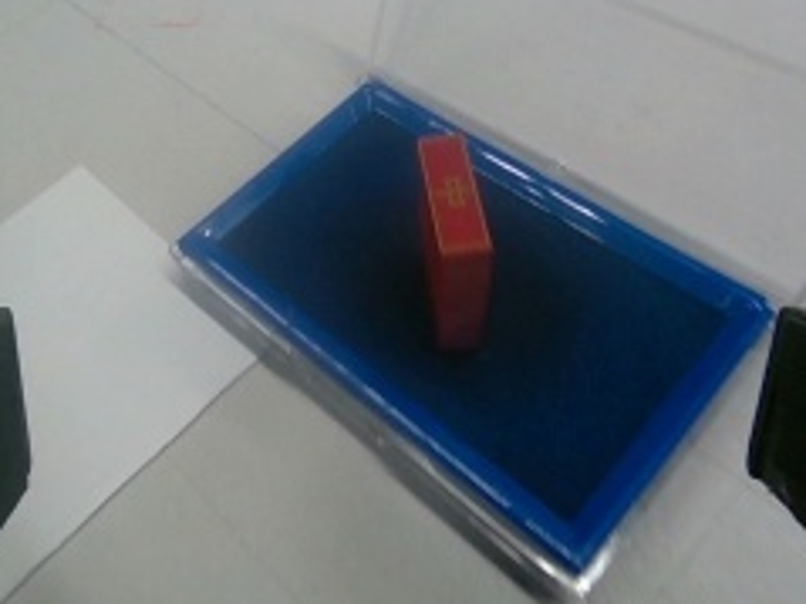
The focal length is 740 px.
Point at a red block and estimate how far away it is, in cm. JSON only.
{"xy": [450, 241], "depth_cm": 14.6}
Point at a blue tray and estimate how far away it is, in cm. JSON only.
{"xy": [281, 234], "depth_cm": 20.6}
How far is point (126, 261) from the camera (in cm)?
22.9
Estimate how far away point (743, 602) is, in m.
0.157
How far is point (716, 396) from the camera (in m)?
0.166
